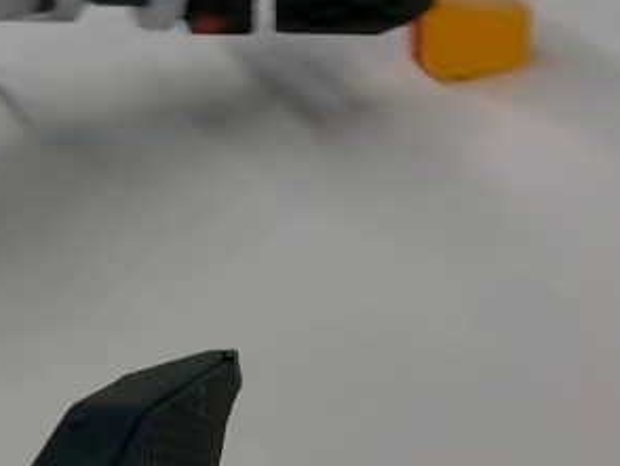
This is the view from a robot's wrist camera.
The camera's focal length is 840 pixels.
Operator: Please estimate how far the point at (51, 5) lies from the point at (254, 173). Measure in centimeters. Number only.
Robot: 10.3
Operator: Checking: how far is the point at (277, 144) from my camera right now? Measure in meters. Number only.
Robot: 0.376
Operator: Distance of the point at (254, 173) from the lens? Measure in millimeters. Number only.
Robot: 358
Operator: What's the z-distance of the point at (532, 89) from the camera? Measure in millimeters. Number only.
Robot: 401
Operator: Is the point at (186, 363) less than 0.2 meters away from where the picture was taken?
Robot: Yep.
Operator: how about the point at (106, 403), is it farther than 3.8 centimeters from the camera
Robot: Yep.
